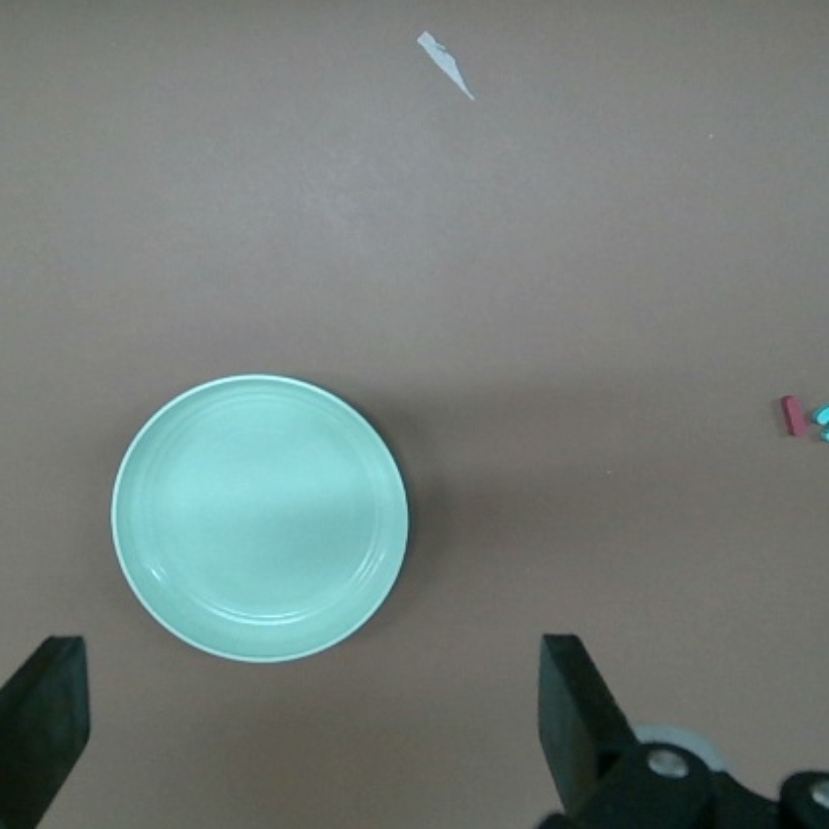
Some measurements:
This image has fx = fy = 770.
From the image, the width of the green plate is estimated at 196 mm.
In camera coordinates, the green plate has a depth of 528 mm.
